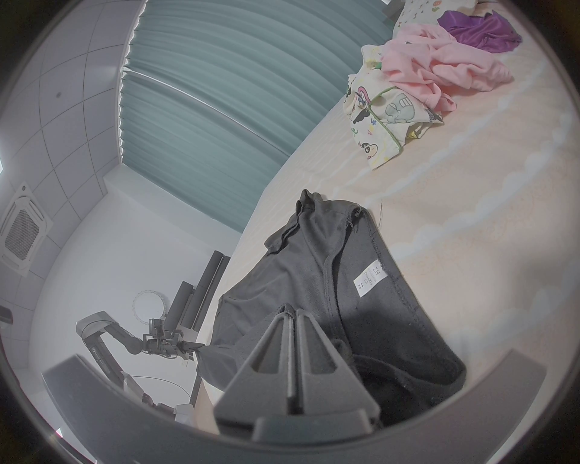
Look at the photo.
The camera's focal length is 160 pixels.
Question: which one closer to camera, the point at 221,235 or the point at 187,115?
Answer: The point at 187,115

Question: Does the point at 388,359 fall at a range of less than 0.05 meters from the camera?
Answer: No

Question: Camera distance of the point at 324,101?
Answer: 1.09 meters

